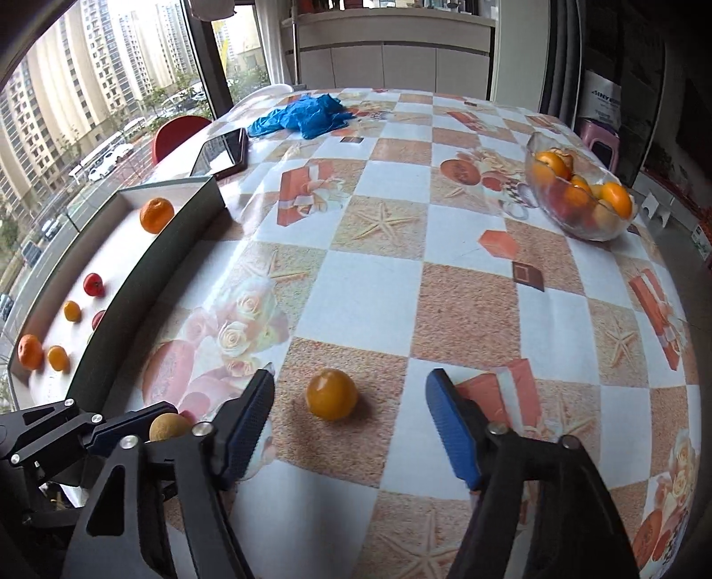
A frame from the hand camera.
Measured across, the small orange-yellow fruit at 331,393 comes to 23 mm.
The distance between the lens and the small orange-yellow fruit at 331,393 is 109 mm.
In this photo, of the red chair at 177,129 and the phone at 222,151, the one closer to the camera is the phone.
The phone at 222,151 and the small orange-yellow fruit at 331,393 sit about 358 mm from each other.
